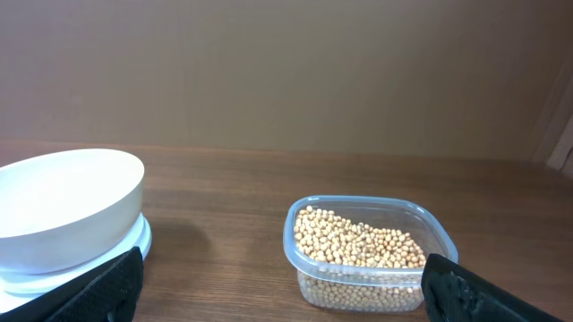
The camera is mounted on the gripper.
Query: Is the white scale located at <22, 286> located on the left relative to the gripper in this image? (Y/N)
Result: Y
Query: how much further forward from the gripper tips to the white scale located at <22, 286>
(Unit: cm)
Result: 11.6 cm
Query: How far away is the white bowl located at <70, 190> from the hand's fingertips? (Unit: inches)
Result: 14.9 in
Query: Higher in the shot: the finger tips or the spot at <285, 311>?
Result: the finger tips
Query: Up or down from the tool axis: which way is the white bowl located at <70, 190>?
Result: down
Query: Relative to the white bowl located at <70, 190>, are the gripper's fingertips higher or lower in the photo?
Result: lower
